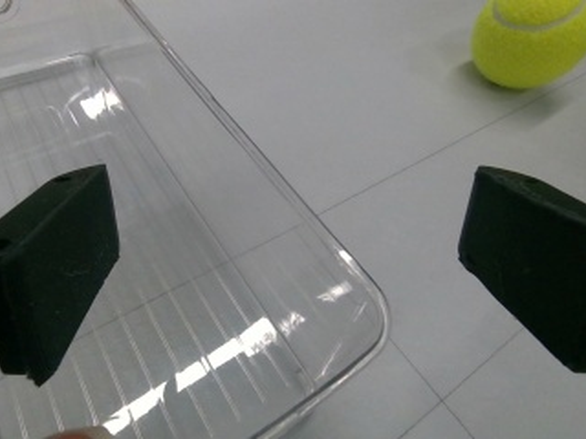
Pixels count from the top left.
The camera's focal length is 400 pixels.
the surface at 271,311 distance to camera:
16.1 centimetres
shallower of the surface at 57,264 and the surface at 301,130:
the surface at 57,264
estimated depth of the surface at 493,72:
26.4 centimetres
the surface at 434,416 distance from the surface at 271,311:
7.0 centimetres
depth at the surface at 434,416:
14.7 centimetres
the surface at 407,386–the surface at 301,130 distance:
14.2 centimetres
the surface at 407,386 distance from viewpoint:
15.2 centimetres
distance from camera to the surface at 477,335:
16.8 centimetres
